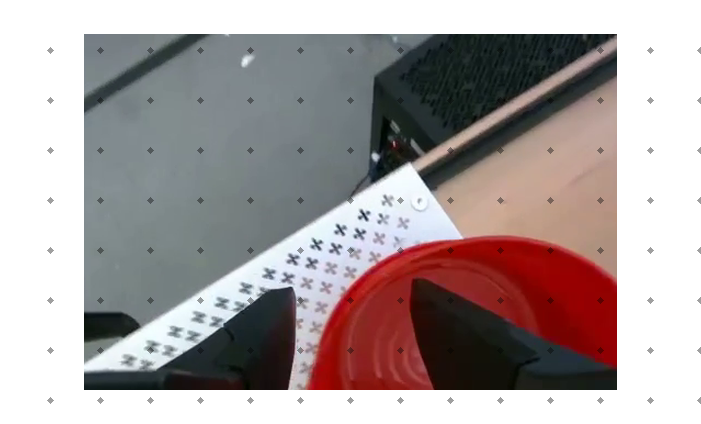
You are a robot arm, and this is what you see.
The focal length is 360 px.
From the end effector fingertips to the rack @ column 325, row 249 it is 3.9 in.
